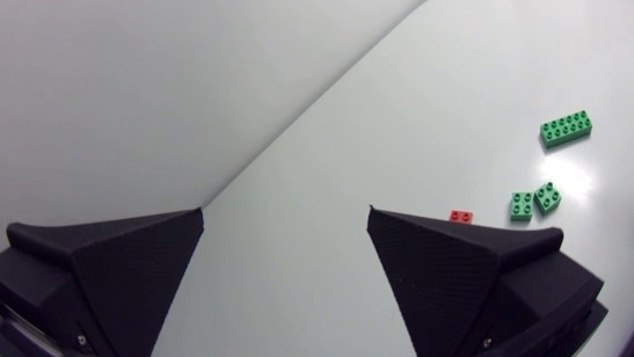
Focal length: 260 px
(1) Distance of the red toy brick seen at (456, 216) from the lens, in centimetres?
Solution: 28.2 cm
